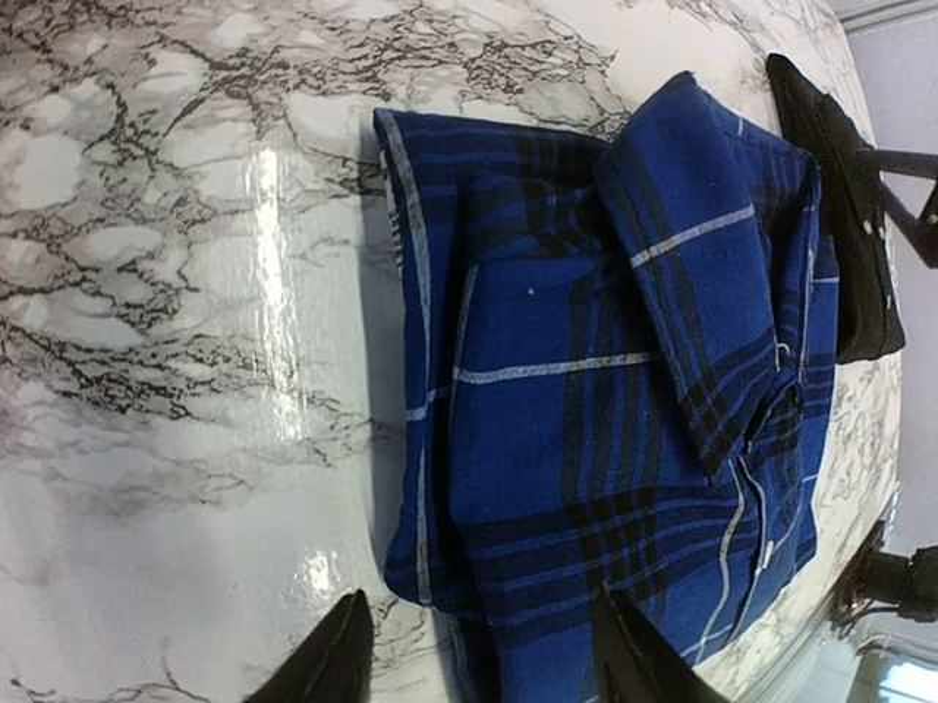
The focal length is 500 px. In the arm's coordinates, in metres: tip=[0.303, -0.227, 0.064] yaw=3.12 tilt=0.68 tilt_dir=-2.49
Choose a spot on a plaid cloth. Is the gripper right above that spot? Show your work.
Plaid cloth: pixel (620, 325)
Going straight down, the gripper lands at: (397, 547)
Offset right in the picture ≈ 0.061 m
Offset up in the picture ≈ 0.061 m
Picture right, in the arm's axes = (cos(yaw), sin(yaw)) = (cos(3.12), sin(3.12)) = (-1.000, 0.022)
Picture up, in the arm's axes = (-sin(yaw), cos(yaw)) = (-0.022, -1.000)
Move = offset right × picture right + offset up × picture up = 0.061 × (-1.000, 0.022) + 0.061 × (-0.022, -1.000) = (-0.062, -0.060) m
Goal = tip + move = (0.303, -0.227) + (-0.062, -0.060) = (0.241, -0.287) m
Distance to move = √((-0.062)² + (-0.060)²) = 0.086 m
Lined up (within 0.02 m)? 0.086 ≥ 0.02, so no
